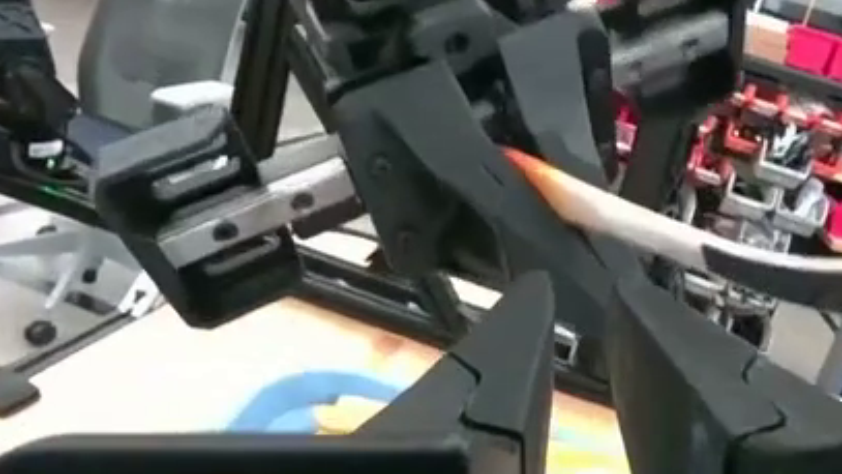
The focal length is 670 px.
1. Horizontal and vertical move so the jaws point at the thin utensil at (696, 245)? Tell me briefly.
Adjust 0.9 inches right and 0.1 inches up.
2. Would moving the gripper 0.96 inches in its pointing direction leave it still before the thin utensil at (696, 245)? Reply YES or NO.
NO
